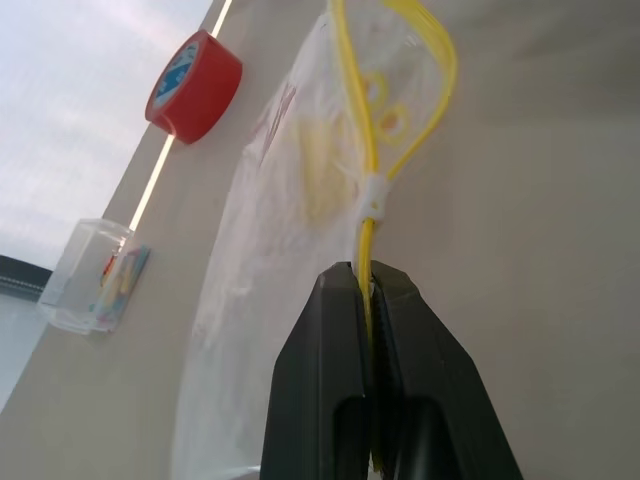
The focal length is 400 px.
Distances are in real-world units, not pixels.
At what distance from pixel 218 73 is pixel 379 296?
36.7cm

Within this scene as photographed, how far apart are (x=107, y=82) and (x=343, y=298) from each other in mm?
747

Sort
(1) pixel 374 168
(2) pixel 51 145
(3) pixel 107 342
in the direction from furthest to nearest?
(2) pixel 51 145 → (3) pixel 107 342 → (1) pixel 374 168

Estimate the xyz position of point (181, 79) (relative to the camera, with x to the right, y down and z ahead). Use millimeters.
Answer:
(-134, -159, 382)

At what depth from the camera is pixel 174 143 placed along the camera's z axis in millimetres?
457

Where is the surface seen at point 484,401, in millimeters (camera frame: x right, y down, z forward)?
(26, 25, 61)

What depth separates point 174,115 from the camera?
0.38 meters

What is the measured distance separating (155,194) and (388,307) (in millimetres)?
402

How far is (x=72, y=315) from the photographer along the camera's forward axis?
13.73 inches

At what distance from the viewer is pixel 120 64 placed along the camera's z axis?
670mm

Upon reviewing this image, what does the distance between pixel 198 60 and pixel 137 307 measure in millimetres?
234

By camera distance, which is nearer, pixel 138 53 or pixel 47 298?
pixel 47 298

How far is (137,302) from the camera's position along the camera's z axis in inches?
13.29

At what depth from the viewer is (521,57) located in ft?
0.53

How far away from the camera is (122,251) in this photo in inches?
14.39

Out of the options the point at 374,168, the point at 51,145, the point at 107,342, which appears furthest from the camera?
the point at 51,145

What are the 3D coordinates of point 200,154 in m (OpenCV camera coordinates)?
(-0.115, -0.086, 0.383)

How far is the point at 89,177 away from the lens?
673 mm

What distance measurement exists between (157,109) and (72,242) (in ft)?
0.52

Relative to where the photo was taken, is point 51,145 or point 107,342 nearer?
point 107,342

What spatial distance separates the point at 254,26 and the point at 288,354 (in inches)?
17.79

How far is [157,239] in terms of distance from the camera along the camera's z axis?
1.192 ft
